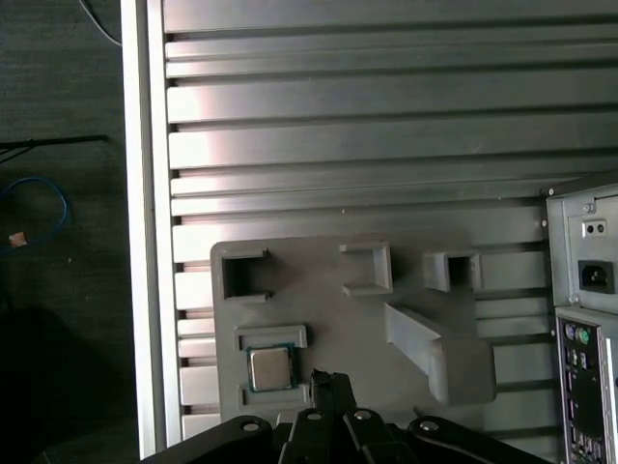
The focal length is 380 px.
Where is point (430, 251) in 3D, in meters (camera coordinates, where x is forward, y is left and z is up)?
(0.321, -0.102, -0.013)

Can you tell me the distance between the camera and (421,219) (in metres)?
0.329

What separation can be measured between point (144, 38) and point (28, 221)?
1122mm

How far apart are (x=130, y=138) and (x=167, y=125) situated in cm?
3.3

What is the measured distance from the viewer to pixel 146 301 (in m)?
0.321

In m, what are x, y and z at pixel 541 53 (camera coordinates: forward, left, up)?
(0.335, -0.206, 0.163)

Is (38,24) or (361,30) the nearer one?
(361,30)

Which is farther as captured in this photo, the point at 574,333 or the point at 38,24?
the point at 38,24

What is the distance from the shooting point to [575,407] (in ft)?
0.978

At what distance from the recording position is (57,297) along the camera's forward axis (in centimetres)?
116.1

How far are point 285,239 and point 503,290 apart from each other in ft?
0.636

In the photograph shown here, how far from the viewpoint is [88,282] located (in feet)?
3.821

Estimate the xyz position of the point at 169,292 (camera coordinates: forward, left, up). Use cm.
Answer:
(32.2, 11.9, -4.7)

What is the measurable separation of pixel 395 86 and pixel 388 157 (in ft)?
0.205

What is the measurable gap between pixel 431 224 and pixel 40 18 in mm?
1447

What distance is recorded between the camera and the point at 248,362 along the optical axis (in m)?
0.302

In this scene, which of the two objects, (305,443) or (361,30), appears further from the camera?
(361,30)

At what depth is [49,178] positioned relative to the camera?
3.870 feet

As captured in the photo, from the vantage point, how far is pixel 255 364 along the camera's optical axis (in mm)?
301

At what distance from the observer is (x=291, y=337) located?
0.306 metres

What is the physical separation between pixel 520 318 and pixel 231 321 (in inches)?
9.77

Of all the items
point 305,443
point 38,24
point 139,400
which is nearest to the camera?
point 305,443

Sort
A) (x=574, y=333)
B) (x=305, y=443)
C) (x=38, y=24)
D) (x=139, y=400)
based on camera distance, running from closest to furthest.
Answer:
(x=305, y=443) → (x=574, y=333) → (x=139, y=400) → (x=38, y=24)
